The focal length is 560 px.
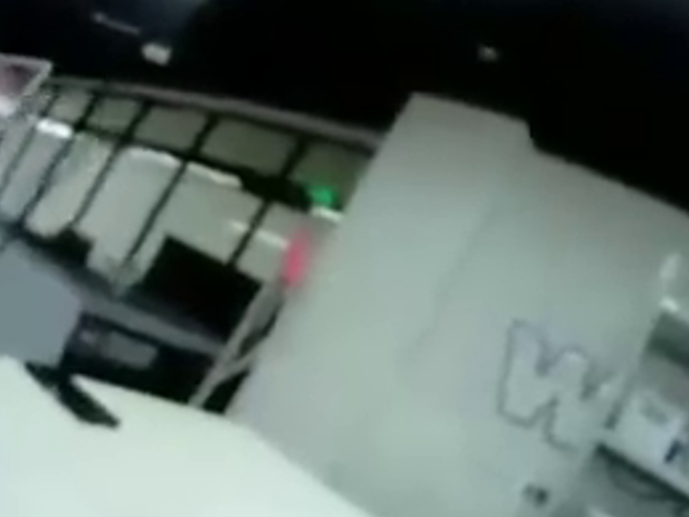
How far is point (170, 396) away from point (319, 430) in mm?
774

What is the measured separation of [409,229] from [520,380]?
3.195 feet

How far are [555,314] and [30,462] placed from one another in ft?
8.56

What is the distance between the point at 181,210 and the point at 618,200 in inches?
123.90

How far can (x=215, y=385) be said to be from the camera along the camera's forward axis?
2.85 meters

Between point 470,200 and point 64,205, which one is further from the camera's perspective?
point 64,205

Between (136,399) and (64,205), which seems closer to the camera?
(136,399)

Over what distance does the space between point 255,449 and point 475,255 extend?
2079mm

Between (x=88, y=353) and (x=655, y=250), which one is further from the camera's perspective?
(x=655, y=250)

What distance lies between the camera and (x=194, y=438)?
90.6 centimetres

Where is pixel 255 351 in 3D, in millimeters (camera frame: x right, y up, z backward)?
(-480, -502, -2999)

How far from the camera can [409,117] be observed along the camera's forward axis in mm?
3277

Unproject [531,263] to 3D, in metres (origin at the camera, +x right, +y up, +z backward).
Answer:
(0.968, 0.001, -2.816)

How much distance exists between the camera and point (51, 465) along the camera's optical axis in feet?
1.59

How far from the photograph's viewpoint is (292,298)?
3.07m

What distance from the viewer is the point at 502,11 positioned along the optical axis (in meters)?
2.60

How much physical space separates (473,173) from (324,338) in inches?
47.43

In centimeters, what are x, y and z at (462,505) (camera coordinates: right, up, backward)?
(59.0, -114.0, -245.1)

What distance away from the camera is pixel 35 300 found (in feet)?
6.98

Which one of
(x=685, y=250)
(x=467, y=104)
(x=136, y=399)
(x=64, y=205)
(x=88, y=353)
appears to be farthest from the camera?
(x=64, y=205)

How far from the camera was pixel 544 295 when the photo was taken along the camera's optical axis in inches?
107.69

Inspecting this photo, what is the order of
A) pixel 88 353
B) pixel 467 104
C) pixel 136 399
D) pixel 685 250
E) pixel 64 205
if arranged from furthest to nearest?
pixel 64 205, pixel 467 104, pixel 685 250, pixel 88 353, pixel 136 399

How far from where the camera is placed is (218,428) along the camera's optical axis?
1.07 metres
